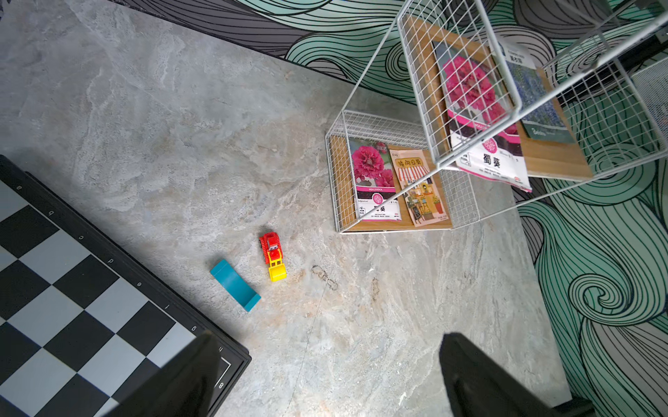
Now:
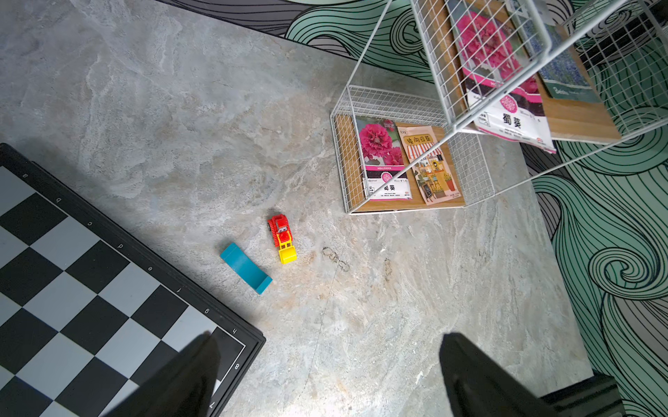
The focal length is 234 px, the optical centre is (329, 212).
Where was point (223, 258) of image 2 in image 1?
[213, 273]
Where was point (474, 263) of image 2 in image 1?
[460, 285]
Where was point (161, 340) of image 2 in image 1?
[146, 357]
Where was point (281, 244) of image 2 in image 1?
[271, 262]
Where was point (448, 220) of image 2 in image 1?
[435, 242]
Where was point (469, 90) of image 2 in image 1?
[453, 131]
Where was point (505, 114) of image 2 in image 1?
[486, 154]
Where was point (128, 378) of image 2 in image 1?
[110, 397]
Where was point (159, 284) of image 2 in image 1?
[147, 300]
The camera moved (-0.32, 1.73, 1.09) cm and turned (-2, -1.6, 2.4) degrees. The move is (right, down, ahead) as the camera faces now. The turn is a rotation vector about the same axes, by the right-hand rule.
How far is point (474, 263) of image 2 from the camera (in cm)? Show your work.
Same point in image 1: (460, 285)
Lens distortion: small
Corrected for the turn = (460, 285) rotated by (2, 1.6, -2.4) degrees = (470, 272)
Disparity in y = 272 − 263 = 9 px, too small to triangulate
Depth by eye ≈ 51.5 cm
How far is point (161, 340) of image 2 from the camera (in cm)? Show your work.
Same point in image 1: (146, 357)
Lens distortion: small, but non-square pixels can throw off triangulation
Depth by eye ≈ 26.1 cm
